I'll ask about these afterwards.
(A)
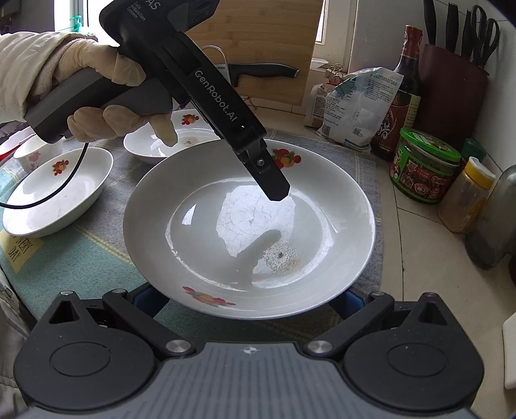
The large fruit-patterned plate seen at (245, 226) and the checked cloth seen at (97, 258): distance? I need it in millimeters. Best guess: 145mm.
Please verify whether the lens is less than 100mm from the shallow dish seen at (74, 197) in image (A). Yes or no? no
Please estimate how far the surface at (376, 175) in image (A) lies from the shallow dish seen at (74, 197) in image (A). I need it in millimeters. I'd say 416mm.
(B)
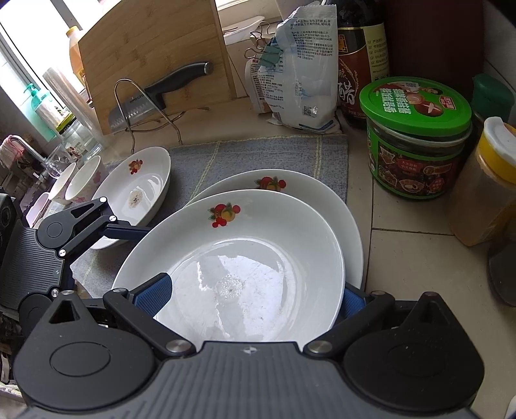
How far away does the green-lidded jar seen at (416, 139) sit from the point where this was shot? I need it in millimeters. 131mm or so.
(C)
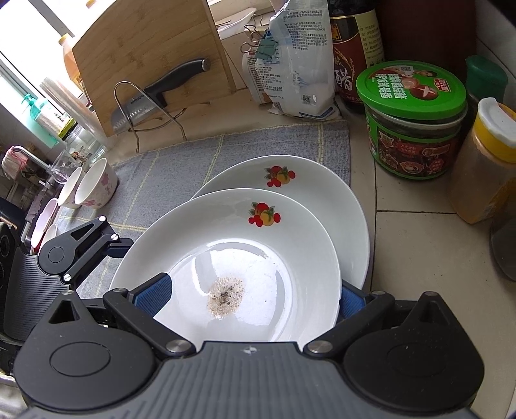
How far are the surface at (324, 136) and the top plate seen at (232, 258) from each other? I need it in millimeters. ~180mm
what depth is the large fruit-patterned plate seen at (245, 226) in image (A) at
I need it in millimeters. Around 169mm.
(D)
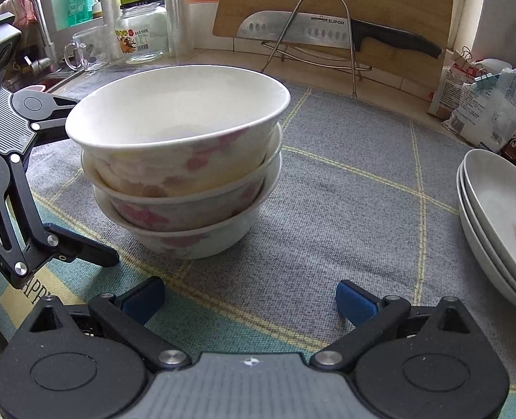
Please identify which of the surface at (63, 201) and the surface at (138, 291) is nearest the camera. Should be the surface at (138, 291).
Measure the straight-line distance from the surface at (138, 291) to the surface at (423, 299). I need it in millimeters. approx 174mm
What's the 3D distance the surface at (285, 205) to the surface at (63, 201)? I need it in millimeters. About 194mm apart.
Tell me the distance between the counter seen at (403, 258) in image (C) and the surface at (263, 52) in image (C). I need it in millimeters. Roughly 259mm in a straight line.
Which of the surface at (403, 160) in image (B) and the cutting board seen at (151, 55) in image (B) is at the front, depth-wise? The surface at (403, 160) in image (B) is the nearer one.
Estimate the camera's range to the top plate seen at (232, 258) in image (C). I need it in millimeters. Somewhere near 167mm.
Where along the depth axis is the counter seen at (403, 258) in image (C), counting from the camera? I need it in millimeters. Roughly 162mm from the viewpoint.
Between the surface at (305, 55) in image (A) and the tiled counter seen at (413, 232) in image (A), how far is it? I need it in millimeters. approx 337mm
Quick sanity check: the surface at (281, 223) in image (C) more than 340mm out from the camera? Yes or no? no
